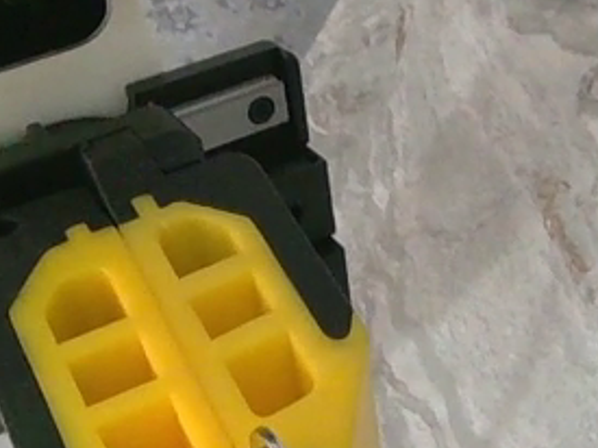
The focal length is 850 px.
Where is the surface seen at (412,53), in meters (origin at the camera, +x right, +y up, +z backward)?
(0.078, 0.119, -0.587)

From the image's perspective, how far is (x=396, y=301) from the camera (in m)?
0.505

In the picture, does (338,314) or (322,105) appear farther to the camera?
(322,105)

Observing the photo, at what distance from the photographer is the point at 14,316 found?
0.386 feet

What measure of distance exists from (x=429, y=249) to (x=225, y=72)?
1.156ft

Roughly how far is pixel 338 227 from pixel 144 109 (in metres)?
0.438

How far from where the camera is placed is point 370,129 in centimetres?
59.2

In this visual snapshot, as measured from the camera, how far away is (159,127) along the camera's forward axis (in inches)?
5.54

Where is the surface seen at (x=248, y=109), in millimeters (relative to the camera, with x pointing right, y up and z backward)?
(-10, 23, -166)

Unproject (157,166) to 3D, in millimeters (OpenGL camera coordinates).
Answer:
(-22, 9, -134)

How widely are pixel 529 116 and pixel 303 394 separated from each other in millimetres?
385

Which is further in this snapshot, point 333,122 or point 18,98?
point 333,122

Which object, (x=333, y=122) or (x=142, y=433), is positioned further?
(x=333, y=122)

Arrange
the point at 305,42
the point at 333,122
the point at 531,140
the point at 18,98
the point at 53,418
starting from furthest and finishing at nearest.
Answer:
1. the point at 305,42
2. the point at 333,122
3. the point at 531,140
4. the point at 18,98
5. the point at 53,418

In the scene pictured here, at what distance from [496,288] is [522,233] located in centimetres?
3.1

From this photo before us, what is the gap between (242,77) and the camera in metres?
0.163

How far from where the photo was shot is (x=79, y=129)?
140mm

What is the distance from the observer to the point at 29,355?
11.5 cm

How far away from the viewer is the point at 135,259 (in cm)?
12.5

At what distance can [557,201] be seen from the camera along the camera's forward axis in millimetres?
434

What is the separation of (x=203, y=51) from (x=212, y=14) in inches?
1.31

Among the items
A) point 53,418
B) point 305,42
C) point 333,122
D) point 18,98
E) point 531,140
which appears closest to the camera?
point 53,418

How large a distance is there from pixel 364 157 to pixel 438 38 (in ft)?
0.311
